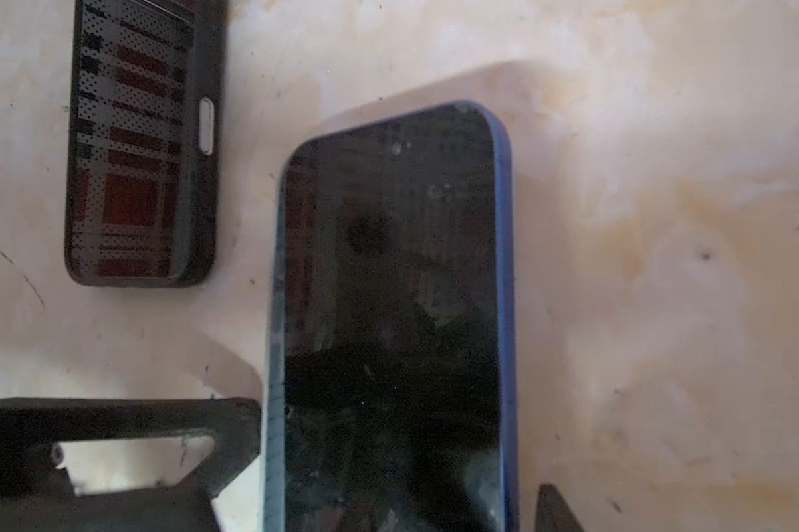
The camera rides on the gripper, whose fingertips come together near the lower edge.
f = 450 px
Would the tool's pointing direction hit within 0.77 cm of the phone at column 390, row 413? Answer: nope
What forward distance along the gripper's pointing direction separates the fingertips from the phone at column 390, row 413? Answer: I'd say 1.6 cm.
